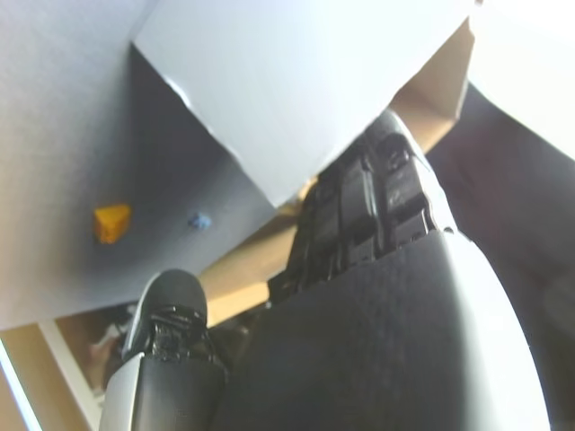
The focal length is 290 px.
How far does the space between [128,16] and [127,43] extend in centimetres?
1.7

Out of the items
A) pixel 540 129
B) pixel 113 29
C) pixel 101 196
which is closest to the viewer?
pixel 113 29

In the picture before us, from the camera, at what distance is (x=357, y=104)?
13.8 centimetres

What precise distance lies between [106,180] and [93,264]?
0.425 ft

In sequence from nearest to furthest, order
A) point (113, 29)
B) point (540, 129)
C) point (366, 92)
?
point (366, 92) < point (113, 29) < point (540, 129)

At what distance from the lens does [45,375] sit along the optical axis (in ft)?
1.620

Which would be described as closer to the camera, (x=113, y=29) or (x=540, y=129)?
(x=113, y=29)

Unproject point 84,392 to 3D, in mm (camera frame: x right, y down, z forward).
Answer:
(-405, 298, 528)

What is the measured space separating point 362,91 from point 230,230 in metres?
0.416

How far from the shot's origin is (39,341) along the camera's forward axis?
1.724 ft

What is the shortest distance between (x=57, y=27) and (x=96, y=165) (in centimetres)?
11.3

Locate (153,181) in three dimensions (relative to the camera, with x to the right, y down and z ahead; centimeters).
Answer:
(-16.3, -5.0, 31.3)

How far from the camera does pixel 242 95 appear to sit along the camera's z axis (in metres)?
0.162

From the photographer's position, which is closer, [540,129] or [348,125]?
[348,125]

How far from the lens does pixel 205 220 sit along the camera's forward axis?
431 millimetres

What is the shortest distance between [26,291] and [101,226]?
4.46 inches

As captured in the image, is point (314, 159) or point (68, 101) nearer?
point (314, 159)

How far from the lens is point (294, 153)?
0.493 ft

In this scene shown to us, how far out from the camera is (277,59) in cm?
15.4

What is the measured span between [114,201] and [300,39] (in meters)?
0.251

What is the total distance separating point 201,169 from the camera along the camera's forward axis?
34.8cm

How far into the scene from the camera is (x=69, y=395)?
0.500 metres

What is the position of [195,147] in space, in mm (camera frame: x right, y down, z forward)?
(-119, -87, 315)
